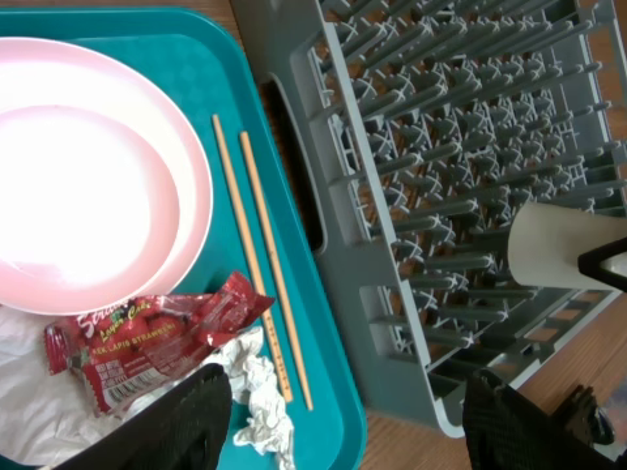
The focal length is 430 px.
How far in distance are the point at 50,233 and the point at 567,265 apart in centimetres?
38.4

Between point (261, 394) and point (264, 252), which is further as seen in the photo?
point (264, 252)

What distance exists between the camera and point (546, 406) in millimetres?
540

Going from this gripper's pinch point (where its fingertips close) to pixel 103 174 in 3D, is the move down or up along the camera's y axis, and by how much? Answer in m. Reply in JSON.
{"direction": "up", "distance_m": 0.076}

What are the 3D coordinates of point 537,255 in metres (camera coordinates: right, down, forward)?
(0.193, 0.017, 0.350)

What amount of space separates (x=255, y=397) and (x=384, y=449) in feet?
0.535

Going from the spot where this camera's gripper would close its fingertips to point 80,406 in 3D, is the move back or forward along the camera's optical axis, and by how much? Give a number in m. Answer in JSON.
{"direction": "forward", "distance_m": 0.143}

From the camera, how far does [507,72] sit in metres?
0.527

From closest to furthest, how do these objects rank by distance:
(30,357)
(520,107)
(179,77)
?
(30,357), (179,77), (520,107)

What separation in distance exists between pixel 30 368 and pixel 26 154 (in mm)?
132

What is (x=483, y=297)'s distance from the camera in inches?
18.23

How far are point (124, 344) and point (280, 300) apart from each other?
0.128m

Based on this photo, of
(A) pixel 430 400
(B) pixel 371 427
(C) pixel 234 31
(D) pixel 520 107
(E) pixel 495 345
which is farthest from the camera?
(D) pixel 520 107

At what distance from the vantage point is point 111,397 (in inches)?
9.16

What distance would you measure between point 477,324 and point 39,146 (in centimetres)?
41.4

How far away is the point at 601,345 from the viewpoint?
2.044 ft

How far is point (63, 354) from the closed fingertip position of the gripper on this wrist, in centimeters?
20.9

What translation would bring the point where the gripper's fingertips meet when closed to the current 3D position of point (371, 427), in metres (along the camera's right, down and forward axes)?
(0.049, 0.149, 0.304)

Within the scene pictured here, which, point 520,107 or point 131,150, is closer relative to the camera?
point 131,150

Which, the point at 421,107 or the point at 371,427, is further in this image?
the point at 421,107

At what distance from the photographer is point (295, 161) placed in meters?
0.381

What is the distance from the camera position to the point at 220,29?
1.117 ft

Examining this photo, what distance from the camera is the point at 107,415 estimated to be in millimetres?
227

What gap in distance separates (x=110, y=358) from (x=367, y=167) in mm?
199

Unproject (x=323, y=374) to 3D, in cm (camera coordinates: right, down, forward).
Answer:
(0.9, 12.3, 37.6)

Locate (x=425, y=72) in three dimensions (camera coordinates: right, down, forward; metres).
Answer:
(0.121, -0.175, 0.448)

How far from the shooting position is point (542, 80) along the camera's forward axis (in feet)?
1.866
